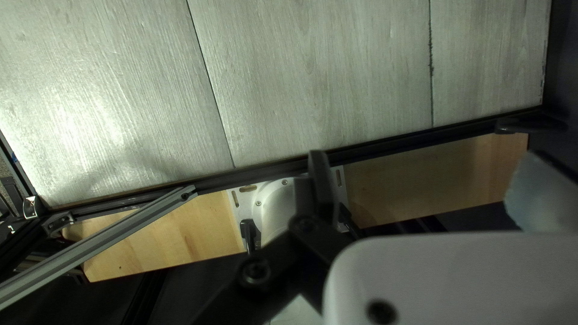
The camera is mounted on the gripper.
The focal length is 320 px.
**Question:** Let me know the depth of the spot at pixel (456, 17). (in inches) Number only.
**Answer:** 17

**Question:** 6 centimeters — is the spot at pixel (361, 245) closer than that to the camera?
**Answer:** No.

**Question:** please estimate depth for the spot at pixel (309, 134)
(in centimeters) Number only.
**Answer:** 49

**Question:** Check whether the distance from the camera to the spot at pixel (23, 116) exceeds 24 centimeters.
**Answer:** Yes.

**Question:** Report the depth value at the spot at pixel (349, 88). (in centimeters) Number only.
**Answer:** 46

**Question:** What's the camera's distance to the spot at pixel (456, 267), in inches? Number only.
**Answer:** 3

